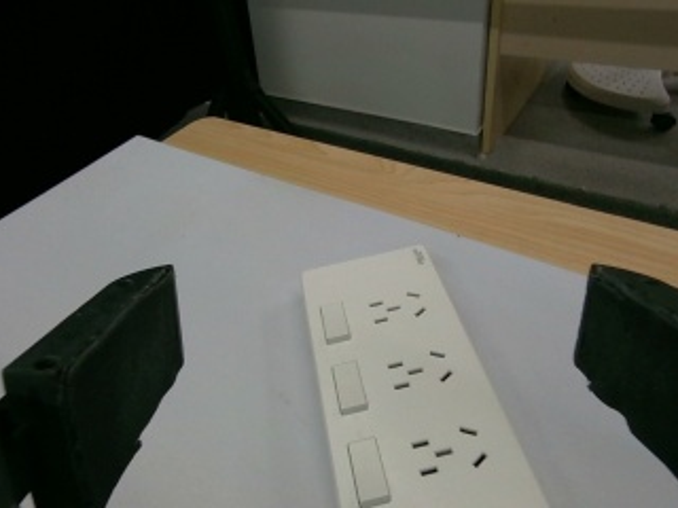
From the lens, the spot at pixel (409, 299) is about 27.4 cm away.
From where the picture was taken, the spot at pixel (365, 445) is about 21.4 cm away.
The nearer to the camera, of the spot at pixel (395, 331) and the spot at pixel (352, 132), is the spot at pixel (395, 331).
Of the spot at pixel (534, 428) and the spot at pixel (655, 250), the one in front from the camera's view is the spot at pixel (534, 428).
